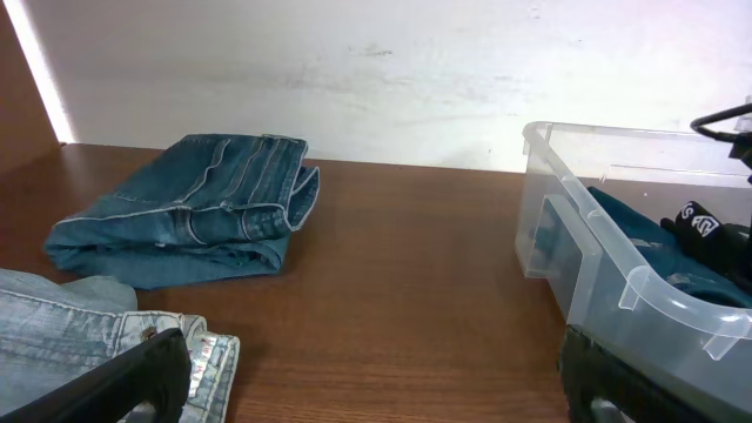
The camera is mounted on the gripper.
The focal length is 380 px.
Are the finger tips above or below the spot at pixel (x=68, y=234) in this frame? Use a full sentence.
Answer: In the frame, the finger tips are below the spot at pixel (x=68, y=234).
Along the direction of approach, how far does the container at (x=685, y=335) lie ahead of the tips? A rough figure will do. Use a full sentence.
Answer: Along the tool axis, the container at (x=685, y=335) sits beyond the tool tip by 0.06 meters.
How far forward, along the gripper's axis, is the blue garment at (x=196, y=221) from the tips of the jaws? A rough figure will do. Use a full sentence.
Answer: To be level with the blue garment at (x=196, y=221), the gripper must still advance 0.24 meters.
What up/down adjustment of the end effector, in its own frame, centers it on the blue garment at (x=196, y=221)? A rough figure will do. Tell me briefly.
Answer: It's 0.09 meters down.
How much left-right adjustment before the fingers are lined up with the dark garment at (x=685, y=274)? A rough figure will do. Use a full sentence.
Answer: The lateral shift required before the jaws line up with the dark garment at (x=685, y=274) is 0.25 meters to the right.
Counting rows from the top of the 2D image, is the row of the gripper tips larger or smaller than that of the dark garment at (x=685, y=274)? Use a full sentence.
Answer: The row number is larger for the gripper tips.
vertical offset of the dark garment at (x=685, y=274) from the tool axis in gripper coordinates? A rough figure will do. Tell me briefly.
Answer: It's 0.10 meters down.
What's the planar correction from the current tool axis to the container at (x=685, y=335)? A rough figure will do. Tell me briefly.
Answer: Move 0.14 meters to the right and 0.06 meters down.
